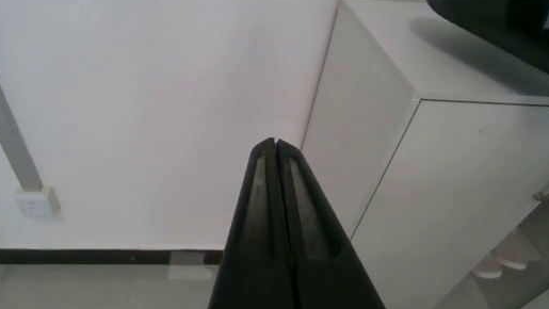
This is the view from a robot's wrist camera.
Of the spot at <174, 246> and the spot at <381, 149>, which one is farther from the camera? Tell me briefly.
The spot at <174, 246> is further away.
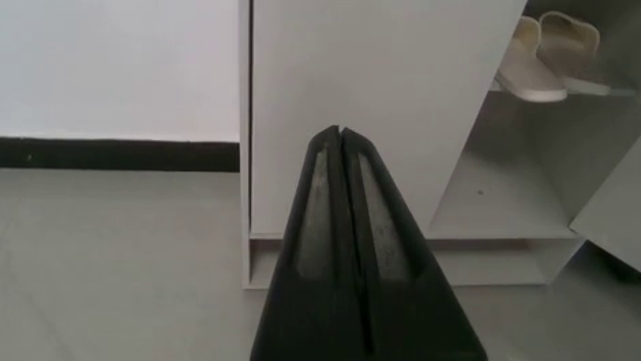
Of the spot at <83, 206> and the spot at <439, 102>, which one is farther from the camera? Tell me briefly.
The spot at <83, 206> is further away.
